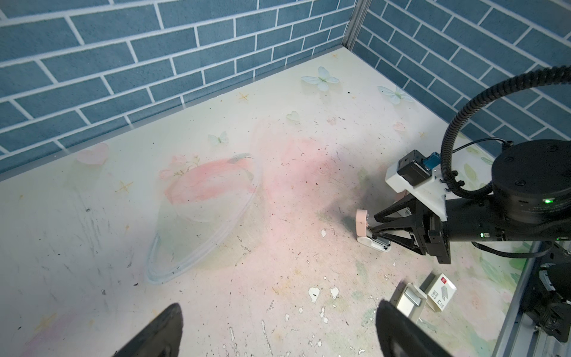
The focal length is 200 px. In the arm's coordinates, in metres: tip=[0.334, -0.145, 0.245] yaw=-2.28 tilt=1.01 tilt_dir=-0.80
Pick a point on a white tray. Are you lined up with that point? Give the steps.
White tray: pixel (407, 301)
Where the gripper would land if lowered straight down: (253, 319)
Gap right in the picture ≈ 0.258 m
Gap up in the picture ≈ 0.021 m
Picture right, in the arm's axes = (cos(yaw), sin(yaw)) = (cos(-2.28), sin(-2.28)) = (-0.651, -0.759)
Picture up, in the arm's axes = (-sin(yaw), cos(yaw)) = (0.759, -0.651)
Move = gap right × picture right + gap up × picture up = 0.258 × (-0.651, -0.759) + 0.021 × (0.759, -0.651) = (-0.152, -0.209) m
New position = tip + move = (0.334, -0.145) + (-0.152, -0.209) = (0.182, -0.354) m
Length of the move = √((-0.152)² + (-0.209)²) = 0.258 m
Lined up (within 0.02 m)? 0.258 ≥ 0.02, so no
